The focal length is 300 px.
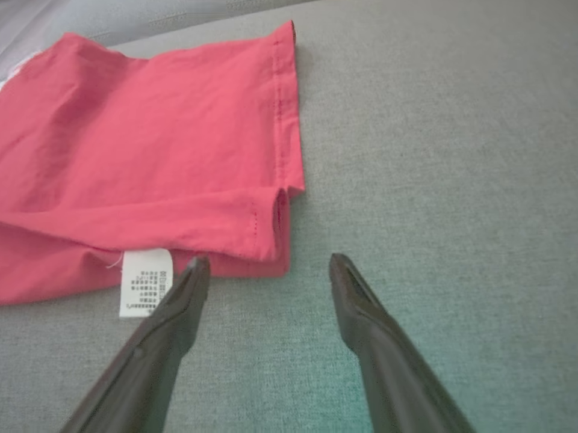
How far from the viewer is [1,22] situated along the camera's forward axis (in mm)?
1867

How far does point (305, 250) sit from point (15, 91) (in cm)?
32.9

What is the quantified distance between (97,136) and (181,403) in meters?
0.204

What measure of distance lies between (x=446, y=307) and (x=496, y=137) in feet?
0.379

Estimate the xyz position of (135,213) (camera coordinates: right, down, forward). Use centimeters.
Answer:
(-8.3, -0.2, 15.4)

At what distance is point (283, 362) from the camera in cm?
13.4

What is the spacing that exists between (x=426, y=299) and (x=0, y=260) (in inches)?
9.62

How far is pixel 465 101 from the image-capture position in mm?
211

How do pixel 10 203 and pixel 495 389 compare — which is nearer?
pixel 495 389

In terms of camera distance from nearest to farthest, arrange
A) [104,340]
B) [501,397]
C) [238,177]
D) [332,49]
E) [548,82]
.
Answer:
[501,397], [104,340], [238,177], [548,82], [332,49]

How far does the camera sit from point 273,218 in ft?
0.419

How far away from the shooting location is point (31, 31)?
1.623 m

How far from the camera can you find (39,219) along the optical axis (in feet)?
0.524

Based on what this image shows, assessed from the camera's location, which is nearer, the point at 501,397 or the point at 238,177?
the point at 501,397

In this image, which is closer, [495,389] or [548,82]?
[495,389]

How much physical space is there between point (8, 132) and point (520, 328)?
38.5 cm

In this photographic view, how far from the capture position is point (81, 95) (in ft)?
0.777

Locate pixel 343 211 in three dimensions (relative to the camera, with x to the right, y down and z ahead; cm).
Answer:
(3.0, -0.3, 17.0)

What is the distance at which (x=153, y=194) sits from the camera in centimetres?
18.3

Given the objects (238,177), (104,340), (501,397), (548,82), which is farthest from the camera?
(548,82)

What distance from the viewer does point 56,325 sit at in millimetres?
150

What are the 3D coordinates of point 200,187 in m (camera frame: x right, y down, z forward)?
(-0.055, -0.018, 0.182)

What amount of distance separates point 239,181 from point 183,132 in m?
0.066
